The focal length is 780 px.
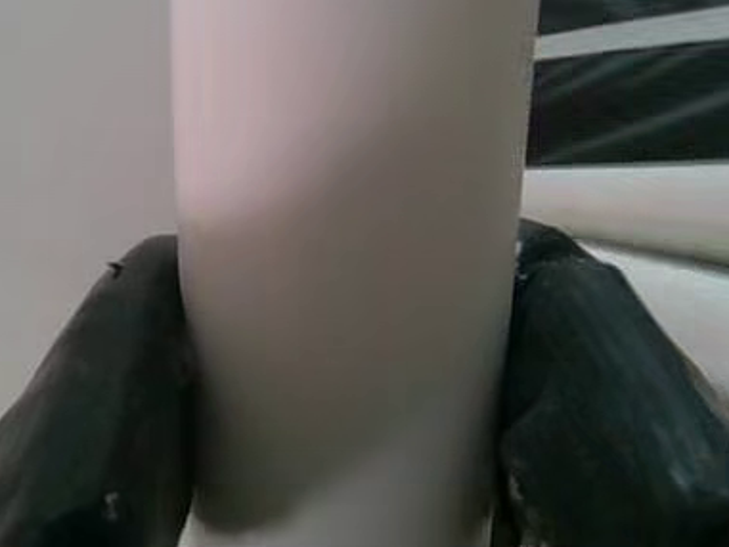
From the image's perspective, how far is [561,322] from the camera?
0.241 feet

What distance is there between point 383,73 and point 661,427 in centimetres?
3.5

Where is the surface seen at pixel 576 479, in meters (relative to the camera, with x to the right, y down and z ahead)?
(0.017, 0.016, 0.066)

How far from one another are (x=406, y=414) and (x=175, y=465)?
2.1cm

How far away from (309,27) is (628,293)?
0.125ft

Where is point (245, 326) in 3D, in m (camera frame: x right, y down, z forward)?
(-0.011, 0.005, 0.071)

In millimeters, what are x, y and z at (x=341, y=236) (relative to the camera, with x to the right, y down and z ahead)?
(-2, -3, 67)

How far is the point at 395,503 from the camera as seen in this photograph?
0.077 m

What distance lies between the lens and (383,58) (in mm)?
64

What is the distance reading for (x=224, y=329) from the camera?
0.072m

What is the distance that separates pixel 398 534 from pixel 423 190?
0.111ft

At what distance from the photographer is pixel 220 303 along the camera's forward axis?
0.236ft

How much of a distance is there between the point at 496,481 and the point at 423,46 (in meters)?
0.045

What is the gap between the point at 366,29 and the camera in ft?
0.207

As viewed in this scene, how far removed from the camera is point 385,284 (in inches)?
2.69

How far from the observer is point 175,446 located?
7.0 cm

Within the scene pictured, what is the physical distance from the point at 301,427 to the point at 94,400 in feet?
0.064

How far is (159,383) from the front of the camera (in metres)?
0.068
